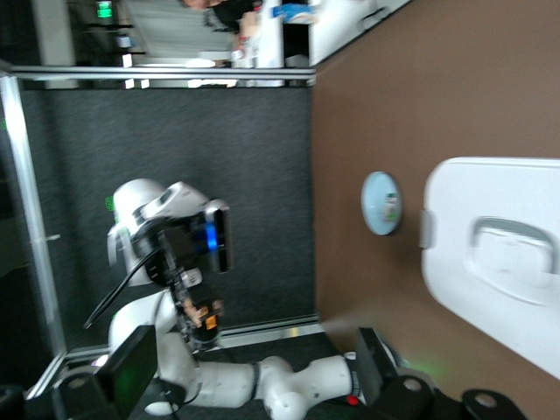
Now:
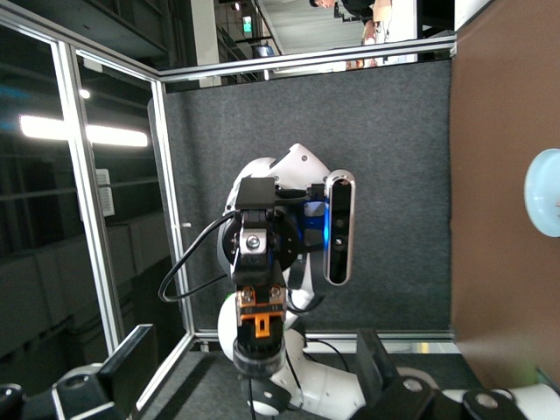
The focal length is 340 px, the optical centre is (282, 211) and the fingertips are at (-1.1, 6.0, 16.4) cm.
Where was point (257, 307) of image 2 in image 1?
[208, 314]
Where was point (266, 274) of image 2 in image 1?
[206, 294]
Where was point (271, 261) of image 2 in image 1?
[205, 286]
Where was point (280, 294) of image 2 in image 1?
[218, 304]
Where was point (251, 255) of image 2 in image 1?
[193, 286]
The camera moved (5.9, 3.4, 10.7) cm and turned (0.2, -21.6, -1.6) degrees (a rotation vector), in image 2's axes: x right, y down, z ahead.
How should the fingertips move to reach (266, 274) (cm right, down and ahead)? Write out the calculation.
In image 1: (206, 294)
Lens distortion: small
Corrected for the turn = (206, 294) rotated by (-0.2, 21.6, 1.6) degrees = (334, 294)
Parallax in x = 334 − 266 = 68 px
Pixels from centre = 334 − 282 = 52 px
Depth = (focal length × move right − pixels from centre × move ahead) ÷ parallax = (340 × 5.9 − 52 × 10.7) ÷ 68 = (2006 − 556.4) ÷ 68 = 1449.6 ÷ 68 = 21.3 cm
Right of the camera = (x − centre x) × depth ÷ focal length = (266 − 282) × 21.3 ÷ 340 = -1.0 cm
Down from the camera = (y − centre y) × depth ÷ focal length = (274 − 211) × 21.3 ÷ 340 = 3.9 cm
Offset = (right, down, depth) − fingertips = (-1.0, 3.9, 21.3) − (-1.1, 6.0, 16.4) = (0.1, -2.1, 4.9) cm
Between the fingers? no
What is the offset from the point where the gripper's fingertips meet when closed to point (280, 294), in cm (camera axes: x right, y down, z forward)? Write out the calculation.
In image 1: (218, 304)
Lens distortion: small
Corrected for the turn = (218, 304) rotated by (-0.2, 21.6, 1.6) degrees = (345, 305)
Parallax in x = 345 − 280 = 65 px
Pixels from centre = 345 − 282 = 63 px
Depth = (focal length × move right − pixels from centre × move ahead) ÷ parallax = (340 × 5.9 − 63 × 10.7) ÷ 65 = (2006 − 674.1) ÷ 65 = 1331.9 ÷ 65 = 20.5 cm
Right of the camera = (x − centre x) × depth ÷ focal length = (280 − 282) × 20.5 ÷ 340 = -0.1 cm
Down from the camera = (y − centre y) × depth ÷ focal length = (294 − 211) × 20.5 ÷ 340 = 5.0 cm
Offset = (right, down, depth) − fingertips = (-0.1, 5.0, 20.5) − (-1.1, 6.0, 16.4) = (1.0, -1.0, 4.1) cm
Between the fingers? no
